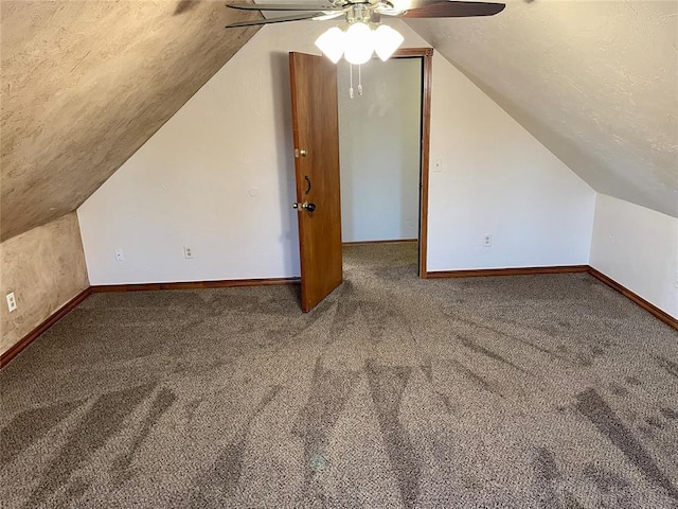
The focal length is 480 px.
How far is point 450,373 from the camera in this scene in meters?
2.76

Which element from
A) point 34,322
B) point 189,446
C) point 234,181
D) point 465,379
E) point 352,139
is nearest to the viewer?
point 189,446

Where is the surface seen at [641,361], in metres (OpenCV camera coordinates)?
(1.79, 0.63, 2.84)

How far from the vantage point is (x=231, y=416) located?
2420 mm

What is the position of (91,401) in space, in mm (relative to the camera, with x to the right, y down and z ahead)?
(-1324, 785, 2574)

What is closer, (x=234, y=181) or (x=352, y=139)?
(x=234, y=181)

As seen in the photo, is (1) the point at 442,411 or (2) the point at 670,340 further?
(2) the point at 670,340

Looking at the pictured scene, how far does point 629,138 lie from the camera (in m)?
2.60

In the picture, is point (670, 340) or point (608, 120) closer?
point (608, 120)

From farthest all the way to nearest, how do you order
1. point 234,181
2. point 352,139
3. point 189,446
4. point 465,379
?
1. point 352,139
2. point 234,181
3. point 465,379
4. point 189,446

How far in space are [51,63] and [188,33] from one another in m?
0.97

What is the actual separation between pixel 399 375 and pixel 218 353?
1.16m

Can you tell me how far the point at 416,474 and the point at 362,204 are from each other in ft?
12.0

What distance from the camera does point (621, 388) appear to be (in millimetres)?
2570

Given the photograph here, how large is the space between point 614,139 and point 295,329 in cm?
231

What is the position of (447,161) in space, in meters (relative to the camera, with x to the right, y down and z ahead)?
(0.92, -0.79, 4.07)

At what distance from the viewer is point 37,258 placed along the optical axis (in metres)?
3.43

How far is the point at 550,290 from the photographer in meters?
3.97

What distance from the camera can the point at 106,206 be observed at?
3.99 metres

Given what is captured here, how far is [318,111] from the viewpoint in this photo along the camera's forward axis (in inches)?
141

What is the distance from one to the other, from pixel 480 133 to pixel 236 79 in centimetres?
203

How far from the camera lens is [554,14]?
2020 millimetres

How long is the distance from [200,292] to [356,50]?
2.78m
